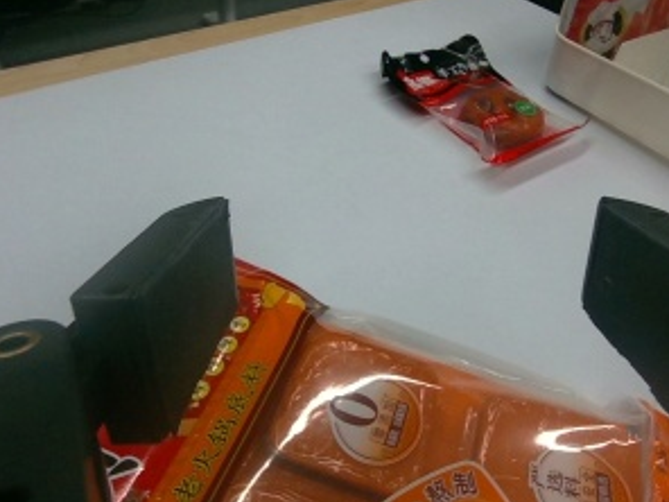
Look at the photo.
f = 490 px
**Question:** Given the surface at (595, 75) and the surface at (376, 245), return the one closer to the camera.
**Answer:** The surface at (376, 245).

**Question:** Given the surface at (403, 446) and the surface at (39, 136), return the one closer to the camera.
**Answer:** The surface at (403, 446).

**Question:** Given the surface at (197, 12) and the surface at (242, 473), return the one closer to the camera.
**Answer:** The surface at (242, 473).

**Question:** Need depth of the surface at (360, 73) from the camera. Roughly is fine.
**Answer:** 16 inches.

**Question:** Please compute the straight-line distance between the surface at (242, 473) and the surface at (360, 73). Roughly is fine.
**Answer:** 13 inches.

